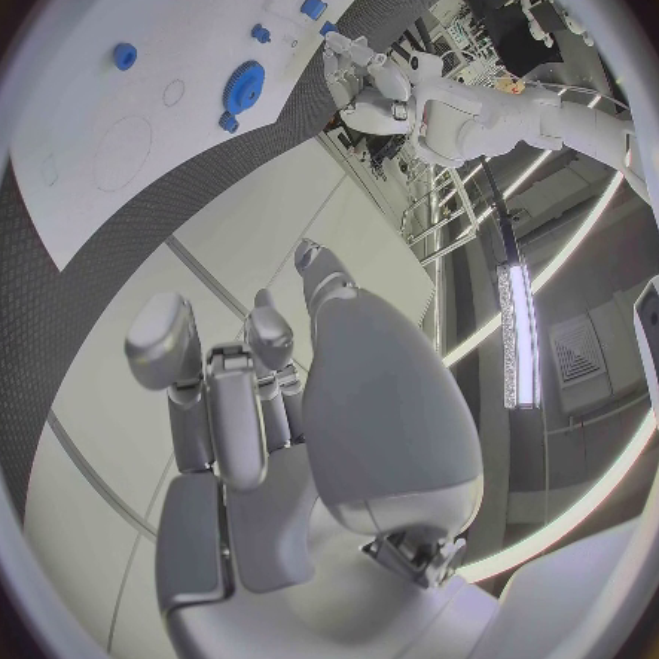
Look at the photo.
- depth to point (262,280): 100.8 centimetres
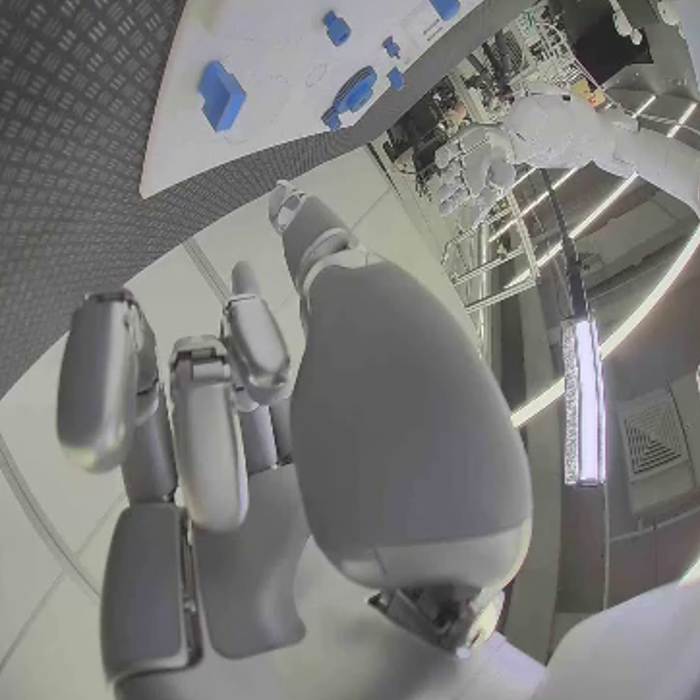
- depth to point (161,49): 6.5 centimetres
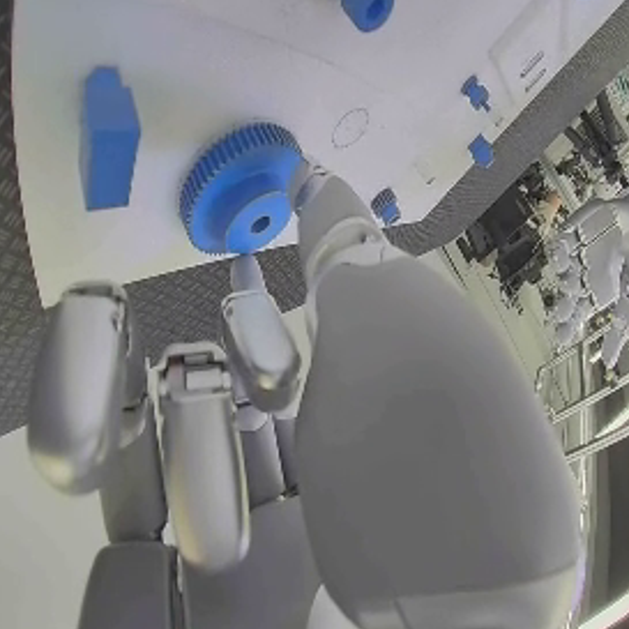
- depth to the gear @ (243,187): 12.2 centimetres
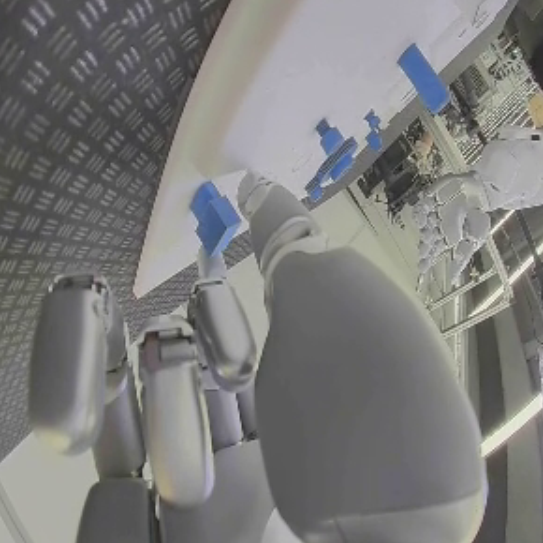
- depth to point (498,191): 27.8 centimetres
